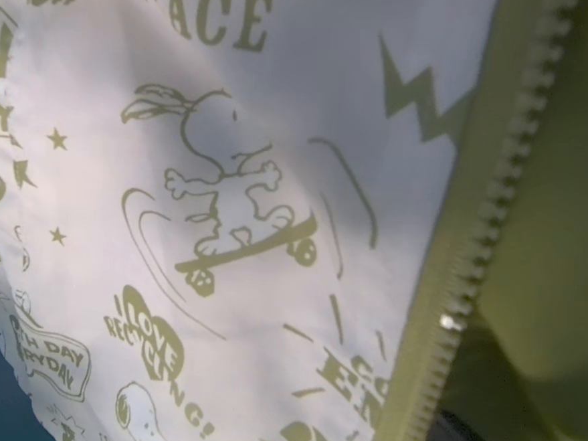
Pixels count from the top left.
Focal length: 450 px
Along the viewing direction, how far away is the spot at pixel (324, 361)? roughly 12.4 centimetres
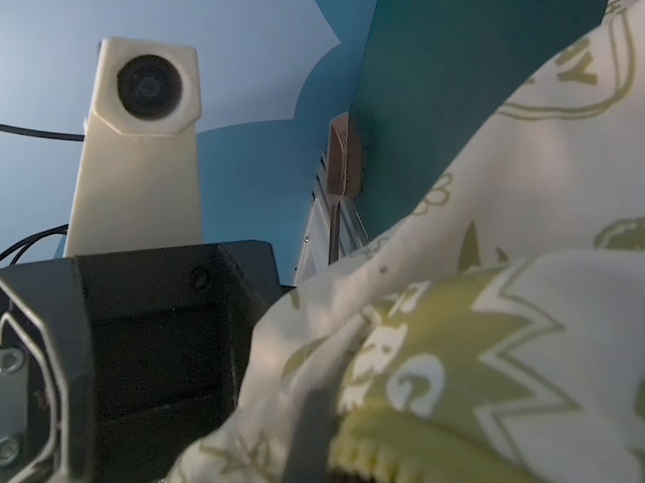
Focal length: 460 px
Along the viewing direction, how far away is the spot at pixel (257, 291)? roughly 14.3 centimetres
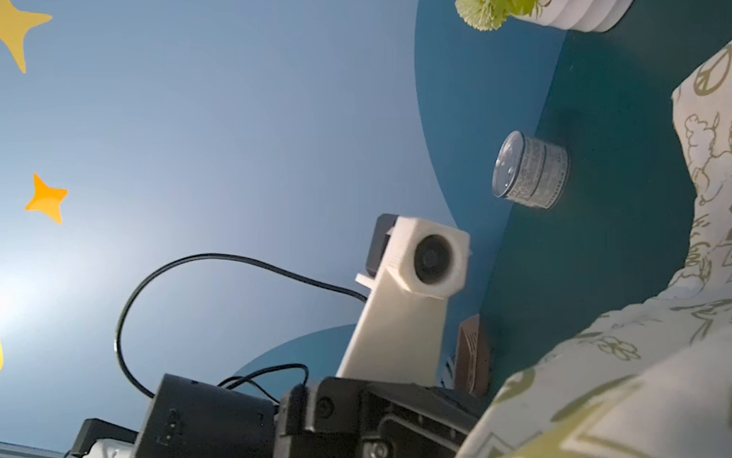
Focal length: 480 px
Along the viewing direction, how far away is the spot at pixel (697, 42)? roughly 36.5 centimetres
